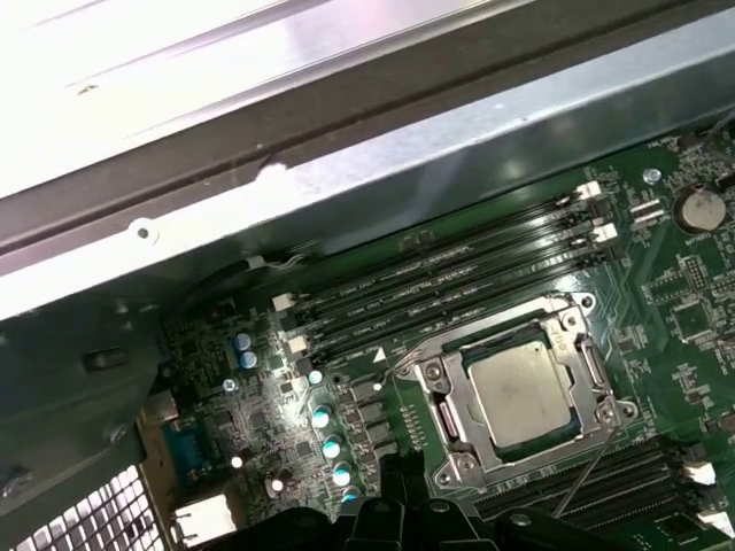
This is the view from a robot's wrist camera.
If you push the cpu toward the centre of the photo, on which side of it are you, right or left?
Right.
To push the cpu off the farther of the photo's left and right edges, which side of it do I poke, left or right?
Right.
